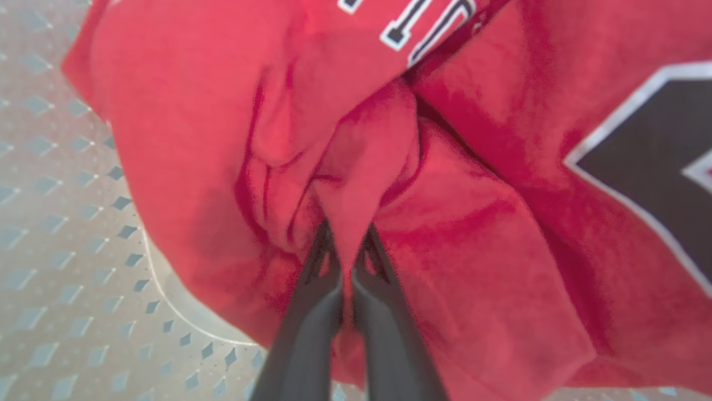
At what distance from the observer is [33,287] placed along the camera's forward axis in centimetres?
10.4

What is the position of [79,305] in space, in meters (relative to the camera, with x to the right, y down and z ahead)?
(-0.093, 0.035, 0.117)

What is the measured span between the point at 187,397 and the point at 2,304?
73mm

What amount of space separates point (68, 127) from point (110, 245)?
4.4 cm

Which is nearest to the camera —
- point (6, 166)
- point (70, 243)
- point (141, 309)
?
point (6, 166)

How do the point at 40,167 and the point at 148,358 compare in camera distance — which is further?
the point at 148,358

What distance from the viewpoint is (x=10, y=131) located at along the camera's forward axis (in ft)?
0.324

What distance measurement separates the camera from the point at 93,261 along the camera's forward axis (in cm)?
12.5

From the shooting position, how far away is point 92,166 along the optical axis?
127mm

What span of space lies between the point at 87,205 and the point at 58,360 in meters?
0.051

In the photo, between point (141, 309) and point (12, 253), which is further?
point (141, 309)

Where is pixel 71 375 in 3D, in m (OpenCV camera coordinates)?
(-0.089, 0.055, 0.108)

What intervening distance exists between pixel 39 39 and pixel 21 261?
66mm

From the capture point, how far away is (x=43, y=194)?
0.110m

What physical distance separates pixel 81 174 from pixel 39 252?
0.030m

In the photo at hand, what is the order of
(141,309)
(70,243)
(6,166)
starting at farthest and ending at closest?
(141,309) → (70,243) → (6,166)

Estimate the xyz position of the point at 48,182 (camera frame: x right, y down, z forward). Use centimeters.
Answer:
(-9.9, -0.6, 11.2)

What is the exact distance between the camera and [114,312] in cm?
12.8

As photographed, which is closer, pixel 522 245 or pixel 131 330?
pixel 522 245

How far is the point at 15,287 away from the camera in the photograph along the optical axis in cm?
9.9

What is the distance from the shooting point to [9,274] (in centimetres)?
9.8

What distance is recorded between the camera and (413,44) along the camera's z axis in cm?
9.2
